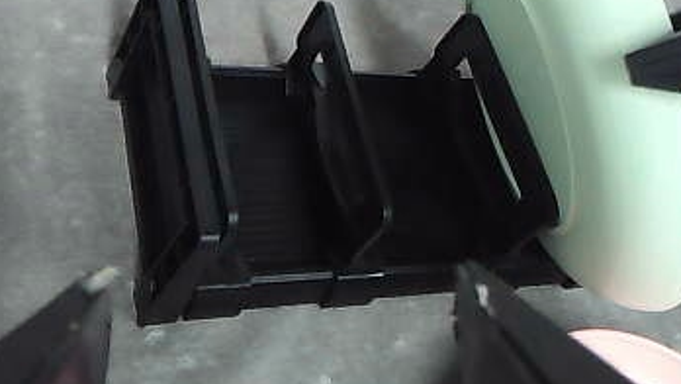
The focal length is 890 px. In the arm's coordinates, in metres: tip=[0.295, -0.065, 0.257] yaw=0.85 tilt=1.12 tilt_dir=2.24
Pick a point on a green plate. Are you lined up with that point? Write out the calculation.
Green plate: pixel (586, 63)
Spot straight below the gripper: below the picture
Error right in the picture ≈ 0.132 m
Error up in the picture ≈ 0.145 m
Picture right, in the arm's axes = (cos(yaw), sin(yaw)) = (cos(0.85), sin(0.85)) = (0.660, 0.751)
Picture up, in the arm's axes = (-sin(yaw), cos(yaw)) = (-0.751, 0.660)
Move = error right * picture right + error up * picture up = 0.132 * (0.660, 0.751) + 0.145 * (-0.751, 0.660) = (-0.022, 0.195) m
Goal = tip + move = (0.295, -0.065) + (-0.022, 0.195) = (0.273, 0.130) m
Length of the move = sqrt((-0.022)^2 + 0.195^2) = 0.196 m
Lined up (within 0.02 m)? 0.196 >= 0.02, so no
